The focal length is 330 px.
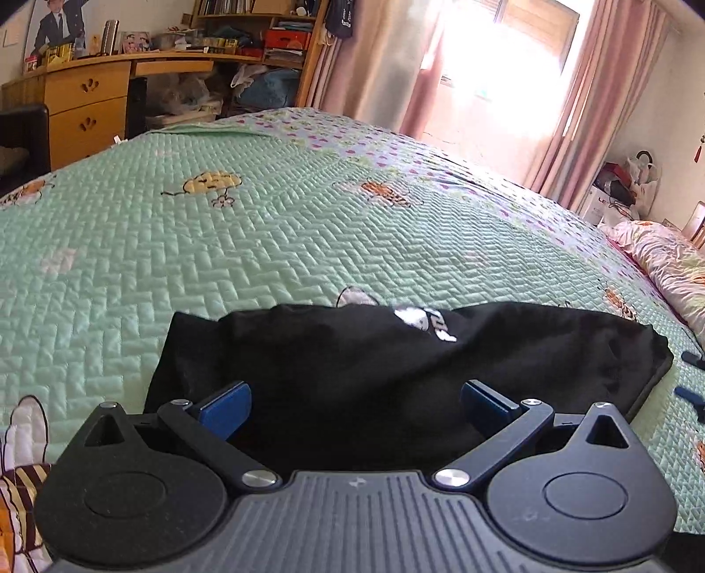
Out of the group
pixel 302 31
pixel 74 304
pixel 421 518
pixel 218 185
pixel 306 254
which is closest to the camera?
pixel 421 518

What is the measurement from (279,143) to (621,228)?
60.98 inches

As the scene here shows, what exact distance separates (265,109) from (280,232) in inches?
71.39

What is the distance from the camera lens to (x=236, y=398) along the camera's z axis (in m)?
0.12

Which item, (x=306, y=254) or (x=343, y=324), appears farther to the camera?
(x=306, y=254)

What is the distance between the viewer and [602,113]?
4.884ft

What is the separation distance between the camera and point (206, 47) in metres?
1.21

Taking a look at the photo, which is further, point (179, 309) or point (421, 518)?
point (179, 309)

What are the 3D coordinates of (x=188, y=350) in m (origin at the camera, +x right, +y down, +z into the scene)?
(-0.103, 0.029, 0.182)

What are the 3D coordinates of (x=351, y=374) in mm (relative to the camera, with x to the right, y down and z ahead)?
(-3, 43, 197)

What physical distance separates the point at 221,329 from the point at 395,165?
757 mm

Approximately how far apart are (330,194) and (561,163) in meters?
2.10

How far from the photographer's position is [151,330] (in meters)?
0.22

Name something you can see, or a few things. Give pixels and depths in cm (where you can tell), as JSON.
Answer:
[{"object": "green quilted bedspread", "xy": [220, 246], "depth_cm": 32.0}, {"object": "cluttered bookshelf", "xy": [273, 39], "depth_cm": 146.3}, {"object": "pink crumpled blanket", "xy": [661, 255]}, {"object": "black garment", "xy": [396, 366], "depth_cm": 20.9}]

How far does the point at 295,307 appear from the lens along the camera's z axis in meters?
0.23

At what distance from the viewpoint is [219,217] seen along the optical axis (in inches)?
14.45

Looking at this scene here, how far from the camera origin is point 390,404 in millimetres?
192

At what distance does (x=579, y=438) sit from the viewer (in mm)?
66
